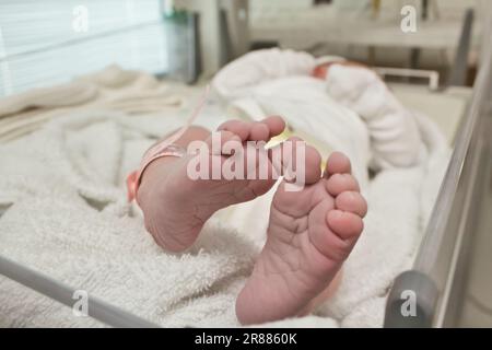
Please tell me the depth of the plastic identity bracelet as seen from the camera. Answer: 37.0 cm
Judging from the image, how far is the plastic identity bracelet @ column 163, row 150 from the surface at column 44, row 187? Answer: 7.7 cm
What is the depth value of the surface at column 39, row 253? Answer: 34.5 cm
